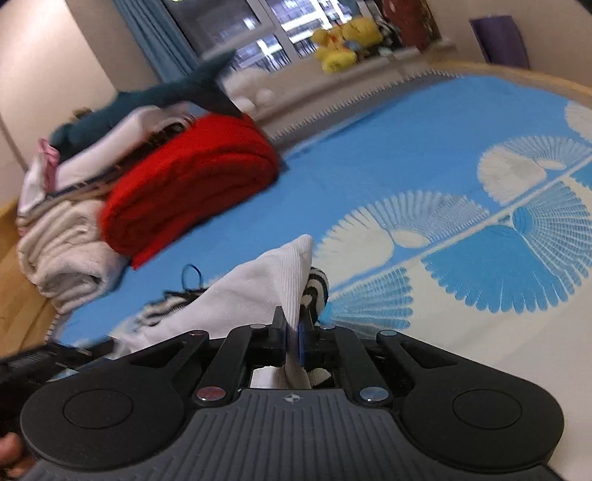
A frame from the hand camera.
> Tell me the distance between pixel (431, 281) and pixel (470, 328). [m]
About 0.077 m
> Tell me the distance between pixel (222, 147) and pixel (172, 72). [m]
About 1.236 m
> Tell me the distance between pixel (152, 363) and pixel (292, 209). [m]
About 0.514 m
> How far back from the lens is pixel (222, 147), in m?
About 0.656 m
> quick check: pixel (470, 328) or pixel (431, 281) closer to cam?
Pixel (470, 328)
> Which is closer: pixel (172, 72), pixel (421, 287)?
Pixel (421, 287)
